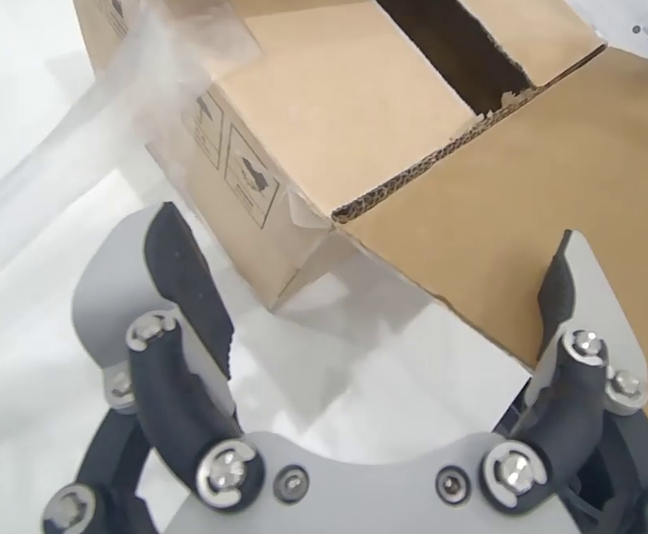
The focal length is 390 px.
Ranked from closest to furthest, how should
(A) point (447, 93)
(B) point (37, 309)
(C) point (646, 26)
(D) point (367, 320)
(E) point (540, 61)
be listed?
(A) point (447, 93), (E) point (540, 61), (B) point (37, 309), (D) point (367, 320), (C) point (646, 26)

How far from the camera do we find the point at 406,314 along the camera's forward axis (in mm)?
317

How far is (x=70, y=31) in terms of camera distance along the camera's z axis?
31.1 cm

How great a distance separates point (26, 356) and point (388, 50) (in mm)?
271

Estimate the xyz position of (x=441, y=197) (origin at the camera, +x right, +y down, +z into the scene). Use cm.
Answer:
(4.8, -2.8, 15.1)

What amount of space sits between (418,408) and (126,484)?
9.86 inches

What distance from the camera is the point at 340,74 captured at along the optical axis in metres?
0.167

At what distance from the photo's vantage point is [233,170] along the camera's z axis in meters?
0.182

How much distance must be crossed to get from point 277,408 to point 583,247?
0.737 ft

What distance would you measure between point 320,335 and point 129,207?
0.546ft

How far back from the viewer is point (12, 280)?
0.256 m

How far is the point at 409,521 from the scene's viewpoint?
2.21 inches

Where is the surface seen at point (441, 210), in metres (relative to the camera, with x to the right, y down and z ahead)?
(0.047, -0.022, 0.147)

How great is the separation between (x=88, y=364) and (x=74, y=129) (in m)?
0.156

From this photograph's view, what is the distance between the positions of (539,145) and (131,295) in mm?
185

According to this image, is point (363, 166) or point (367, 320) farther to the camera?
point (367, 320)

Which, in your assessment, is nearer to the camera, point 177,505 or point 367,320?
point 177,505

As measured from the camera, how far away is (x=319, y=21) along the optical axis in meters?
0.173

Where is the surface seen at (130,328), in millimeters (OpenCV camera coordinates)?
(-39, 12, 84)

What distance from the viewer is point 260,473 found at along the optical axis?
0.206 ft

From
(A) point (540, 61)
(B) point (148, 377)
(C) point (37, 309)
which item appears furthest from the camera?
(C) point (37, 309)

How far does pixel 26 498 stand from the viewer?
0.228 meters

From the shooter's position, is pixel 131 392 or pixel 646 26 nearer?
pixel 131 392
